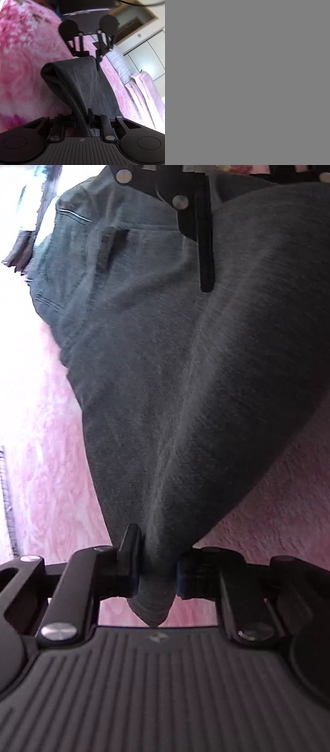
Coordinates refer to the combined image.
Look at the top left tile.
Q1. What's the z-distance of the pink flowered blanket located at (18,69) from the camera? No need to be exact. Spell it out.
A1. thirteen centimetres

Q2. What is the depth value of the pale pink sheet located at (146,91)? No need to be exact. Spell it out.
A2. seventy-two centimetres

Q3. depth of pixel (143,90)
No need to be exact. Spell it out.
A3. seventy-two centimetres

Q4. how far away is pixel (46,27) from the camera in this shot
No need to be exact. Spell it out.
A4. twenty-seven centimetres

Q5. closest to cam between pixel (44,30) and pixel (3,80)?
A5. pixel (3,80)

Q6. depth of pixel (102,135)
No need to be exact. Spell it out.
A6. six centimetres

